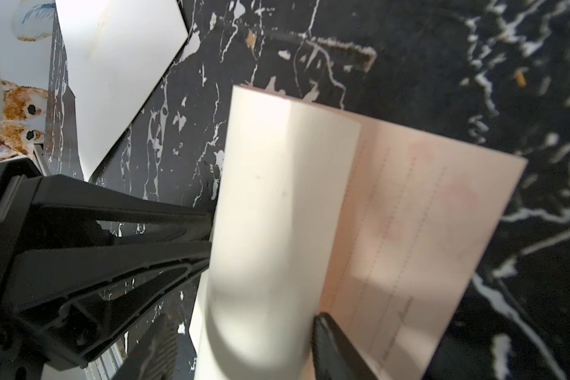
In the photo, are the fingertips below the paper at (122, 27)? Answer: Yes.
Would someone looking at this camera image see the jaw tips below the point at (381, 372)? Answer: No.
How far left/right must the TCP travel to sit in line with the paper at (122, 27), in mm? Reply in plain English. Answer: Roughly 102 mm to the left for the paper at (122, 27).
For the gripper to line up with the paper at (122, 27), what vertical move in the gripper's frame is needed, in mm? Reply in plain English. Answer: About 78 mm up.
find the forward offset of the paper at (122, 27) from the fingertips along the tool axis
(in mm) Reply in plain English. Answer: About 193 mm along the axis.
